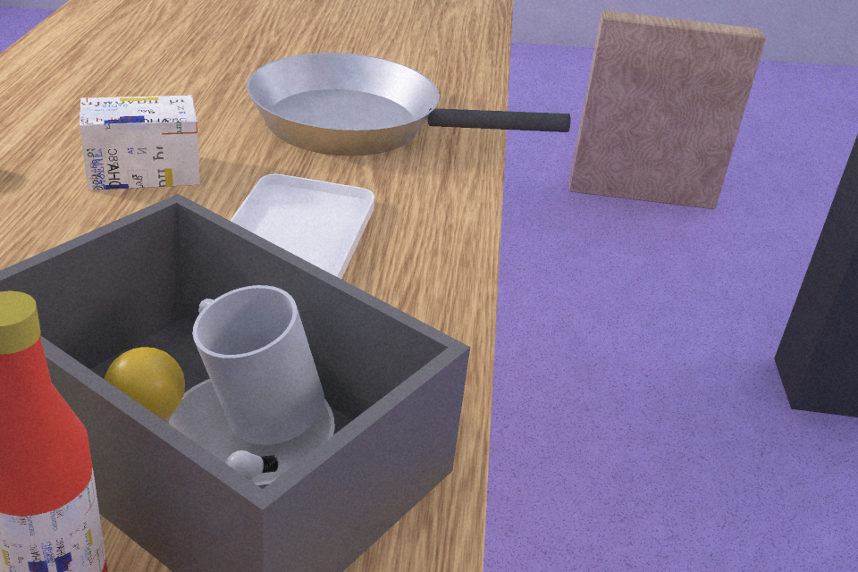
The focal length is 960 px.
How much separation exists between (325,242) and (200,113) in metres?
0.34

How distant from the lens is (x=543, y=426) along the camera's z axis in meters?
1.85

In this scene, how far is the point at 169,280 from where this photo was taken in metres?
0.82

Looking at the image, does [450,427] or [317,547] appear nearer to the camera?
[317,547]

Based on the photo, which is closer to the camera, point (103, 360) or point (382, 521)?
point (382, 521)

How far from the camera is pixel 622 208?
2606 mm

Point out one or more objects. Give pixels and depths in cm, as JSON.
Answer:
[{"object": "pan", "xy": [365, 105], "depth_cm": 126.8}, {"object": "mug", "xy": [264, 377], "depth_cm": 65.9}]

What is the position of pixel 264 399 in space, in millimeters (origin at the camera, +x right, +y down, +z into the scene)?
(-114, 79, 671)

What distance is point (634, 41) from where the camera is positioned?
7.897 feet

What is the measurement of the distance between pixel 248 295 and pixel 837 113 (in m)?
3.08

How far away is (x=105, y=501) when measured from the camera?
2.150ft

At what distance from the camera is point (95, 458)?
63.6 cm

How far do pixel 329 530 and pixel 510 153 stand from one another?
2.31 metres

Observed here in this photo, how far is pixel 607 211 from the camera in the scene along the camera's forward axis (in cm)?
258.6

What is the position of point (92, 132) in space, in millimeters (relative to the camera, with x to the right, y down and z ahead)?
(-348, -158, 995)

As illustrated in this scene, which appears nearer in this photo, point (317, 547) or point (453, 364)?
point (317, 547)

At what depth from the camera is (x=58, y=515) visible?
526 millimetres

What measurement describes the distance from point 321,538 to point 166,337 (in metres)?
0.30
